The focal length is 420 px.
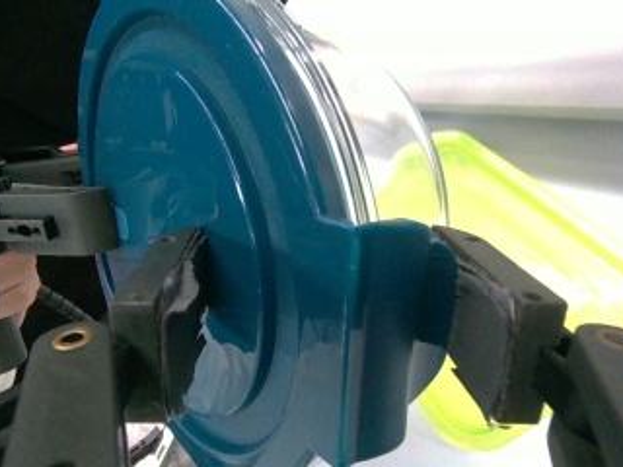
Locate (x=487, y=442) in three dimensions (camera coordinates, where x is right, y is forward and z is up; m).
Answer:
(0.073, 0.180, -0.087)

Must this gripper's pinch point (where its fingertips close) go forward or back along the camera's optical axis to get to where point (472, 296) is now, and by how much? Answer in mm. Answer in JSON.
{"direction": "back", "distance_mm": 35}

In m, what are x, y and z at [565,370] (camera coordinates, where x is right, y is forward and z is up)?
(0.038, 0.067, -0.021)

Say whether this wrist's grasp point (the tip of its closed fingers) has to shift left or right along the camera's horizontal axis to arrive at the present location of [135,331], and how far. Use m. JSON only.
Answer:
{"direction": "left", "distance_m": 0.027}

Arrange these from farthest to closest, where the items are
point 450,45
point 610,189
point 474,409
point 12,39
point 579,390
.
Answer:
1. point 12,39
2. point 450,45
3. point 610,189
4. point 474,409
5. point 579,390

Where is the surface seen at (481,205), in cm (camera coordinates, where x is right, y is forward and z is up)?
(9.0, 23.2, 1.5)

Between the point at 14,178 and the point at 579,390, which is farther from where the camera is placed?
the point at 14,178

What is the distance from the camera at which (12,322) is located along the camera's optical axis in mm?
229

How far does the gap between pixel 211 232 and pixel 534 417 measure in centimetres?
6.9

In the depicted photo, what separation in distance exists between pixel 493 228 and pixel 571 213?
36 mm

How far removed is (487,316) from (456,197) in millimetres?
181

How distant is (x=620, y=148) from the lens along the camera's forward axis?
0.24 metres

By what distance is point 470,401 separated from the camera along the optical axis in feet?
0.64

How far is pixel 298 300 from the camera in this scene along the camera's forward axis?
3.01 inches

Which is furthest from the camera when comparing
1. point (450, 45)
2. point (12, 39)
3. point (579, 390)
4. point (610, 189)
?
point (12, 39)

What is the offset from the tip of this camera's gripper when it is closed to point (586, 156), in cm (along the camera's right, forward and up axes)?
(15.5, 13.7, 5.0)

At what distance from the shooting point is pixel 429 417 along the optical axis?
19.8 centimetres

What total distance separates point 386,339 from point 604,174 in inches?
9.02

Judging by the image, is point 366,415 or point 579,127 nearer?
point 366,415

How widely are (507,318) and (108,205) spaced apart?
5.68 inches

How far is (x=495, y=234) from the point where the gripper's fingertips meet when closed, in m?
0.15

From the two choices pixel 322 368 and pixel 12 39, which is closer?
pixel 322 368

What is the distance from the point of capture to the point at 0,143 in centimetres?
103.1

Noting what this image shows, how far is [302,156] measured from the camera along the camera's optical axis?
0.222 ft

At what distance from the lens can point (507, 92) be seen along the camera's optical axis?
0.28 meters

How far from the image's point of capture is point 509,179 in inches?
8.67

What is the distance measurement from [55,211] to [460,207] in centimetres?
19.8
